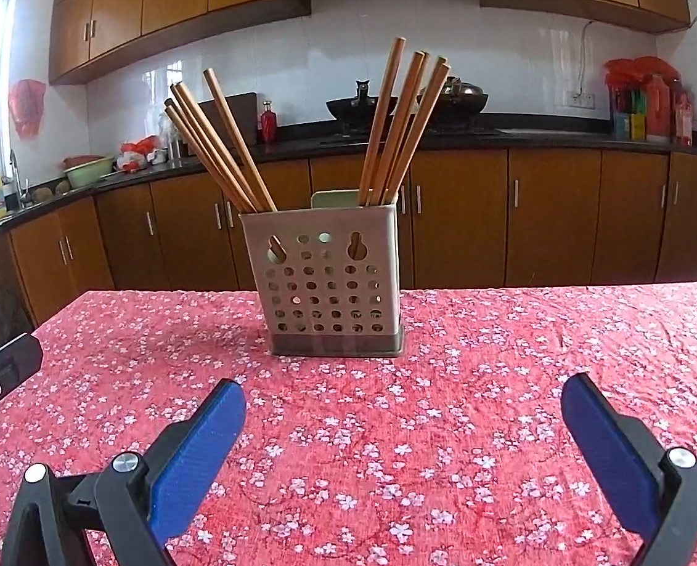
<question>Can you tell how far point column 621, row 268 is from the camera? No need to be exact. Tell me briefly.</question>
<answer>Looks like 138cm.</answer>
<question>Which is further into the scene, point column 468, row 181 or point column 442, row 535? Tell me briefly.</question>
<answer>Probably point column 468, row 181.</answer>
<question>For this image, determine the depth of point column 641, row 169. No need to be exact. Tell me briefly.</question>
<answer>Roughly 119cm.</answer>
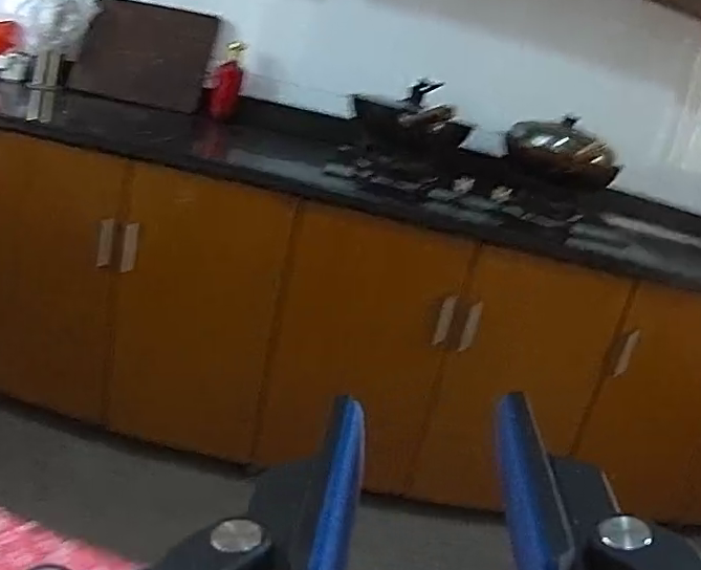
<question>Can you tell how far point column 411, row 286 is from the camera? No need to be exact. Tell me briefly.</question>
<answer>Looks like 138cm.</answer>
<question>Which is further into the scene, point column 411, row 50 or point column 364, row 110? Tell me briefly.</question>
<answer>Probably point column 411, row 50.</answer>
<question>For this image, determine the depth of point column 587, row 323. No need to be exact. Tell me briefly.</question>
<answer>Roughly 139cm.</answer>
